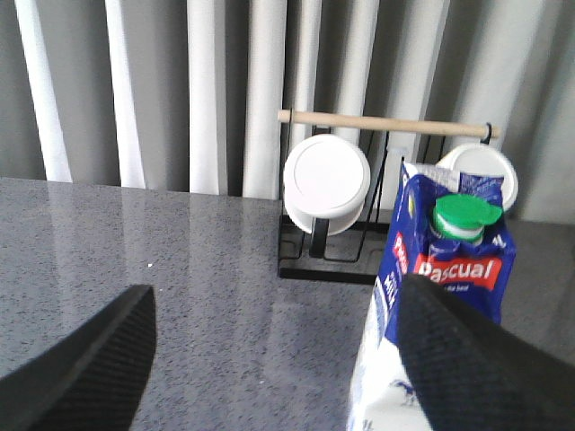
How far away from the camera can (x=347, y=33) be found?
57.3 cm

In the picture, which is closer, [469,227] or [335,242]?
[469,227]

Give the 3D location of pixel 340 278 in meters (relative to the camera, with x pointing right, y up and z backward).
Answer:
(0.060, -0.096, -0.507)

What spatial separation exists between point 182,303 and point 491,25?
0.507 metres

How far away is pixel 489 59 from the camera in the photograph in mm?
583

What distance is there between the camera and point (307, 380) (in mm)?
380

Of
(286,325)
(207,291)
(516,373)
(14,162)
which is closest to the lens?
(516,373)

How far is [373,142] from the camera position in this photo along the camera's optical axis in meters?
0.616

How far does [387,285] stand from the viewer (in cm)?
29.8

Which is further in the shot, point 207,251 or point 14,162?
point 14,162

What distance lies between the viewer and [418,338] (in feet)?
0.323

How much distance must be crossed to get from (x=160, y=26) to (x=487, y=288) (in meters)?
0.533

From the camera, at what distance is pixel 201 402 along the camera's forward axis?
1.155 feet

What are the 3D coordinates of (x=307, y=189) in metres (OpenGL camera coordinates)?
(0.019, 0.007, -0.434)

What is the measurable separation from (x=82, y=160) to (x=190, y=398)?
1.516ft

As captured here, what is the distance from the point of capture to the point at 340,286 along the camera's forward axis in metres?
0.503

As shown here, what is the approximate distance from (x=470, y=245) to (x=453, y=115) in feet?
1.439

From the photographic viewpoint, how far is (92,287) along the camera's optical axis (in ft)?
1.538

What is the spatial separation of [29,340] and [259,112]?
0.389 m

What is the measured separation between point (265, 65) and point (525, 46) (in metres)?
0.338

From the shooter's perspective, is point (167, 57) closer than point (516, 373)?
No

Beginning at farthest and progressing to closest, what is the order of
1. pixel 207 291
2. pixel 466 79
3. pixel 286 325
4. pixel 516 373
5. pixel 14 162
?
1. pixel 14 162
2. pixel 466 79
3. pixel 207 291
4. pixel 286 325
5. pixel 516 373

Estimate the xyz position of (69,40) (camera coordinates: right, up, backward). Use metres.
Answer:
(-0.301, 0.214, -0.612)
